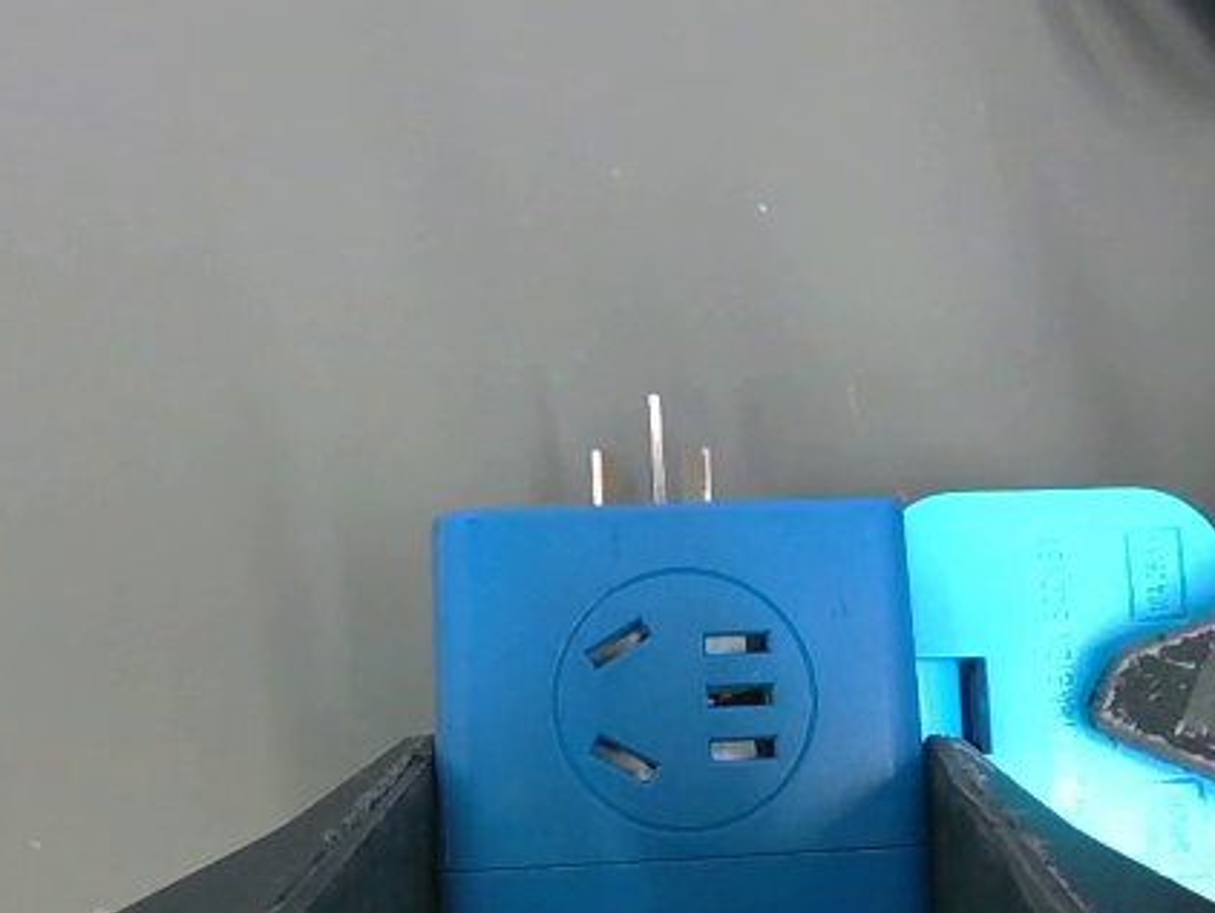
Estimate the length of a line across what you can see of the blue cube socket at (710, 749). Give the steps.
Physical size ≈ 5.7 cm
Endpoints: (437, 759), (921, 743)
Apparent size = √((921 - 437)² + (759 - 743)²) = 484 px
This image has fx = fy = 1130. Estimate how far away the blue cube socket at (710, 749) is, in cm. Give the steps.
Distance from the camera = focal length × physical size / apparent size = 1130 × 5.7 / 484 = 13.3 cm
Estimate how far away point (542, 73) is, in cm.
21.4
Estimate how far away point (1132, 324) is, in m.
0.214
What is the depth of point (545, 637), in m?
0.133
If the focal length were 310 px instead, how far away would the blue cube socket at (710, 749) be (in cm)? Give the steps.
Distance from the camera = focal length × physical size / apparent size = 310 × 5.7 / 484 = 3.7 cm
